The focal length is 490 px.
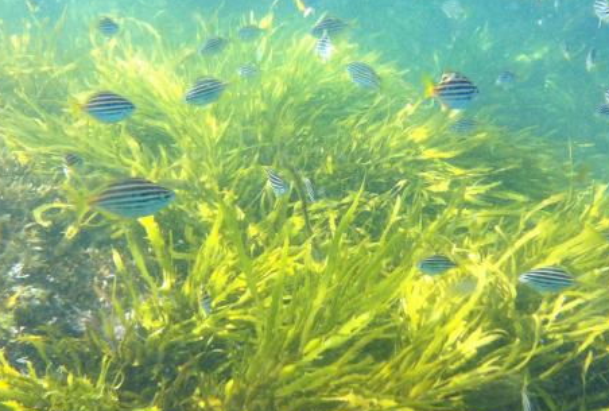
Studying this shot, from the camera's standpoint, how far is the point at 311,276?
260cm

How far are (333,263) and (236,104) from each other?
4.39m

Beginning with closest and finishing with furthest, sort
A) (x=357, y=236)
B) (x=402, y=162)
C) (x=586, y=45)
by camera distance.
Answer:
1. (x=357, y=236)
2. (x=402, y=162)
3. (x=586, y=45)

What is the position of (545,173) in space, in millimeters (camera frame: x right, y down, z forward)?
(3098, -397, 6469)

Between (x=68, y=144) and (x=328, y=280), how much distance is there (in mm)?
4147

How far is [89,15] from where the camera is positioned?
15.9 meters

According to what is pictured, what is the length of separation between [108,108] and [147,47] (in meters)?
8.52

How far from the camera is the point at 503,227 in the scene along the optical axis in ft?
17.5

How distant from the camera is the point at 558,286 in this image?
295 centimetres

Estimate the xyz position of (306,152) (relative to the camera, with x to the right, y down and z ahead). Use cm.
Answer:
(1, -56, 543)

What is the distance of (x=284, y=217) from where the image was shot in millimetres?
3905

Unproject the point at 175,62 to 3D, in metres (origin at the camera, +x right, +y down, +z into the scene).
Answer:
(-2.15, -2.35, 8.22)

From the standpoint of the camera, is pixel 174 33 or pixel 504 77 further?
pixel 174 33

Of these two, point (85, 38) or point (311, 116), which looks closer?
point (311, 116)

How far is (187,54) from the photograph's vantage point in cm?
829

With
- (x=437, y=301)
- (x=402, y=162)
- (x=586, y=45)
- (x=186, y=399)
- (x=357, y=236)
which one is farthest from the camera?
(x=586, y=45)

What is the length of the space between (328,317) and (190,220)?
2.08 metres

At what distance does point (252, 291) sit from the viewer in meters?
2.41

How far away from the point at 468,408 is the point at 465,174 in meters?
3.55

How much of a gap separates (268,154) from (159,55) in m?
4.62

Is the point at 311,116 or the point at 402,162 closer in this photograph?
the point at 402,162

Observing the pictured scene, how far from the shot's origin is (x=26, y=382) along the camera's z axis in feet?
7.55

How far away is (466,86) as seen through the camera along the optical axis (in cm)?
476
